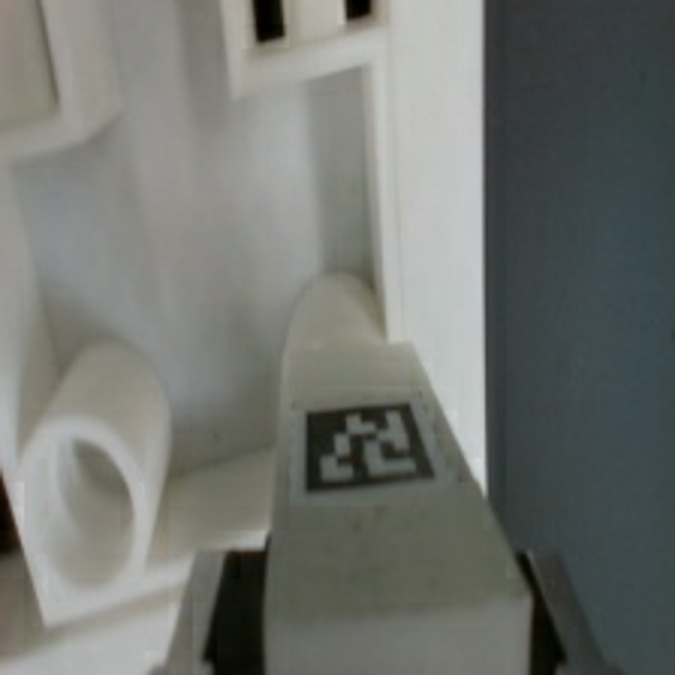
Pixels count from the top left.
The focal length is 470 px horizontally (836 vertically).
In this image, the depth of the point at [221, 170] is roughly 13 centimetres.
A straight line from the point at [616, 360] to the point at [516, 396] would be 3 centimetres long.
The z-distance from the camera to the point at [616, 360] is 16 centimetres.
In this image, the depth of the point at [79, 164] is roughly 13 centimetres.
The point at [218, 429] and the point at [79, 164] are 6 centimetres apart.
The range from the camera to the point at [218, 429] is 15 centimetres.
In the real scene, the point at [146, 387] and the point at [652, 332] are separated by 16 centimetres, point to point.
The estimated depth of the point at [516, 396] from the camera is 16 centimetres.
